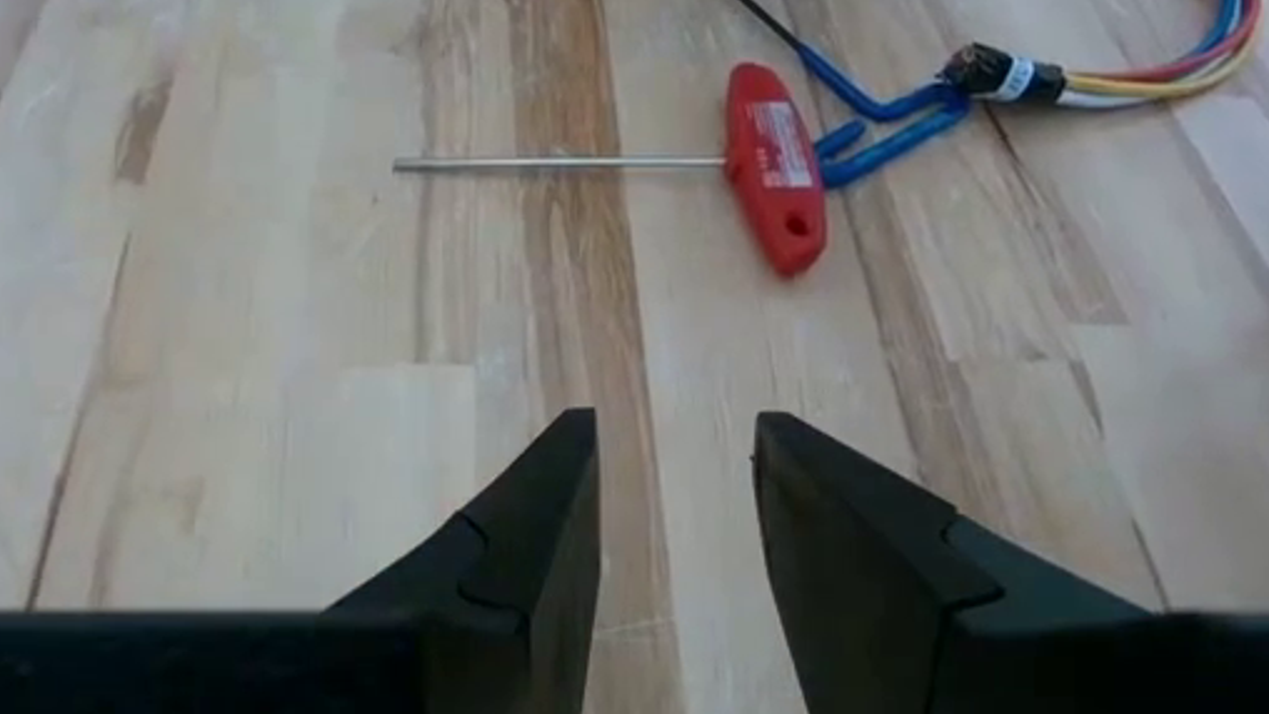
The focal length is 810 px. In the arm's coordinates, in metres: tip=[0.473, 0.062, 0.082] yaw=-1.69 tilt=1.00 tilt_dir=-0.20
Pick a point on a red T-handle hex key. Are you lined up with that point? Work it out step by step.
Red T-handle hex key: pixel (770, 163)
Where the gripper would land if lowered straight down: (602, 622)
Error right in the image: about 0.045 m
Error up in the image: about 0.126 m
Image right, in the arm's axes = (cos(yaw), sin(yaw)) = (cos(-1.69), sin(-1.69)) = (-0.119, -0.993)
Image up, in the arm's axes = (-sin(yaw), cos(yaw)) = (0.993, -0.119)
Move = error right * image right + error up * image up = 0.045 * (-0.119, -0.993) + 0.126 * (0.993, -0.119) = (0.120, -0.060) m
Target = tip + move = (0.473, 0.062) + (0.120, -0.060) = (0.593, 0.002) m
Distance to move = sqrt(0.120^2 + (-0.060)^2) = 0.134 m
Lined up (within 0.02 m)? 0.134 >= 0.02, so no
